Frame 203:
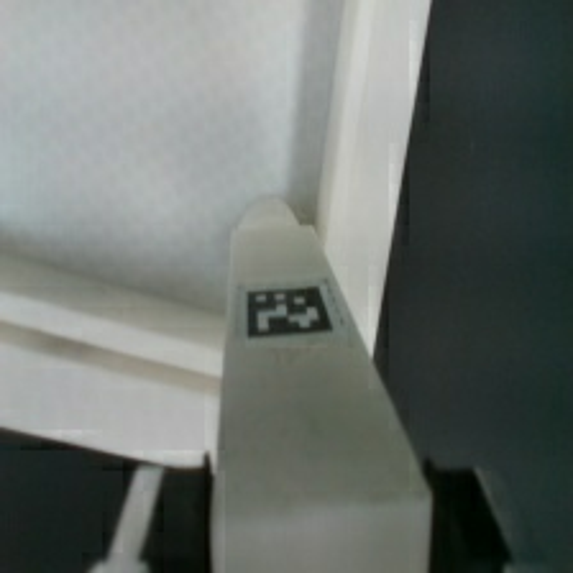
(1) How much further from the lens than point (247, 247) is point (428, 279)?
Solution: That's about 58 millimeters.
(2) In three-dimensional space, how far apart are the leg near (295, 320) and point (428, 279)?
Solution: I get 120 millimeters.
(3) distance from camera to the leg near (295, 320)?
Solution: About 100 millimeters.
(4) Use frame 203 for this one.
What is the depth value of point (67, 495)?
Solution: That's 197 millimeters.
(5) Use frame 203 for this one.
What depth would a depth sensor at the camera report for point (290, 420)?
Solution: It's 72 millimeters away.
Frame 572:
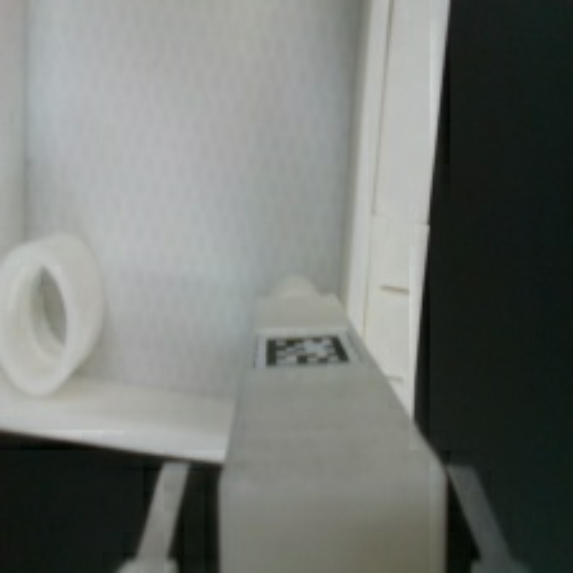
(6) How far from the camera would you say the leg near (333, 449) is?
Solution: I'd say 76 millimeters.
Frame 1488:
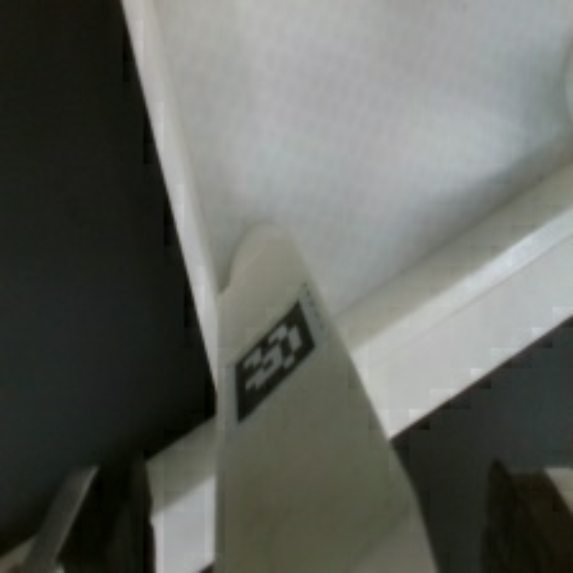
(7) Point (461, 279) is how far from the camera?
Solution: It's about 164 millimeters away.
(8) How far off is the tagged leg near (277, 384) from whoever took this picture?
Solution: About 94 millimeters from the camera.
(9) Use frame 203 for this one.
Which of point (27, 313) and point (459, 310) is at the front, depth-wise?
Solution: That would be point (27, 313).
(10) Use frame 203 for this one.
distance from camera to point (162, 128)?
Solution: 173 millimeters.
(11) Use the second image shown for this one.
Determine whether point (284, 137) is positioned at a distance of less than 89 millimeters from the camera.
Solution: No
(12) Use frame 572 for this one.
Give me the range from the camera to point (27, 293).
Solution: Roughly 170 millimeters.
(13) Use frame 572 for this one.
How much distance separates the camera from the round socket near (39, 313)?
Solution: Depth: 179 millimeters.
